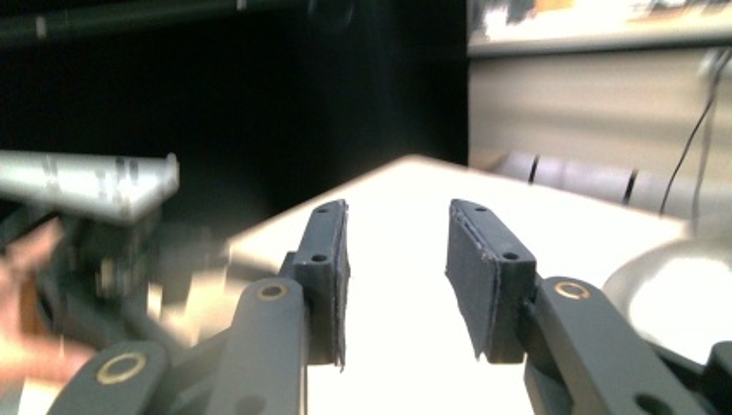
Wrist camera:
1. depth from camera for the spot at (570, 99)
133.4cm
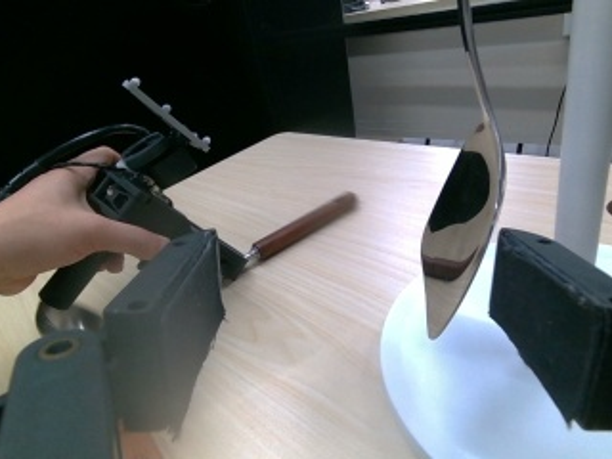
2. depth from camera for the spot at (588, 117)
15.9cm
